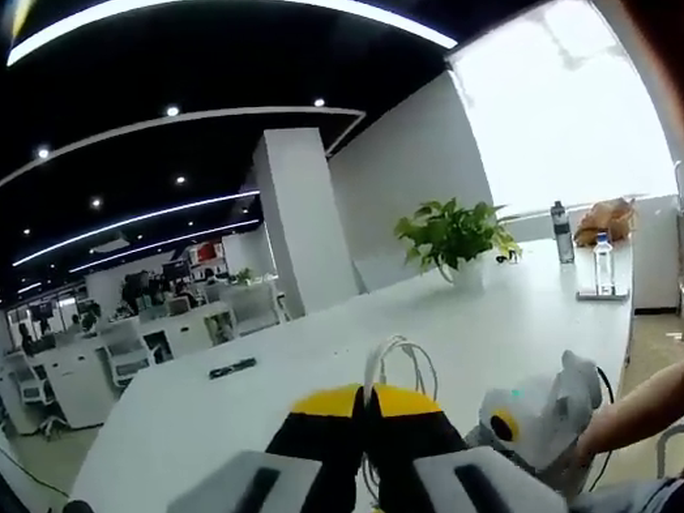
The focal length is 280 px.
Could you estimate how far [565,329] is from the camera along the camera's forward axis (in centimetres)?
39.9

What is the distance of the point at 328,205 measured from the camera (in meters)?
3.11

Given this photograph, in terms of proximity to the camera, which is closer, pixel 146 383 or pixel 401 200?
pixel 146 383

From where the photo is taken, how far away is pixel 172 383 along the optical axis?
26.16 inches

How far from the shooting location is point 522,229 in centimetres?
194.6

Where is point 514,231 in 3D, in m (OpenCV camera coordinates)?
(1.476, -0.215, 2.015)

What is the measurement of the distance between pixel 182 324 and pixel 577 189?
3.39 metres

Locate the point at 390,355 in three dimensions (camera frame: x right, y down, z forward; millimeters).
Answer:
(108, 222, 581)

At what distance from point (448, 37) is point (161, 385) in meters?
2.78

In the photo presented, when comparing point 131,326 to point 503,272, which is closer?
point 503,272

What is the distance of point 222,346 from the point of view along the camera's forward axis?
3.193 ft

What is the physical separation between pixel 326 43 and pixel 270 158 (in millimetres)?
1387

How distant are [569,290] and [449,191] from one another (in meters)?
2.20

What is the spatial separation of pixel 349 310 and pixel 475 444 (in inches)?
38.13

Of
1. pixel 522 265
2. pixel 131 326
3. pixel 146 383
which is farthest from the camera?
pixel 131 326

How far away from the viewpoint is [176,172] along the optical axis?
3433 millimetres

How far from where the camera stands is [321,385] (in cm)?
52.1

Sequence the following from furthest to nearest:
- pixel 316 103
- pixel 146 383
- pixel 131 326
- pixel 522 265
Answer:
1. pixel 316 103
2. pixel 131 326
3. pixel 522 265
4. pixel 146 383

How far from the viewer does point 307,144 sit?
3.06 meters

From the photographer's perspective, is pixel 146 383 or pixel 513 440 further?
pixel 146 383

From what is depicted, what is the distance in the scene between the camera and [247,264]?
5005 mm

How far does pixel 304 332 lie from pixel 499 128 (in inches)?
90.88

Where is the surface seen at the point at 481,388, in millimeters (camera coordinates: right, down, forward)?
(214, 207, 353)
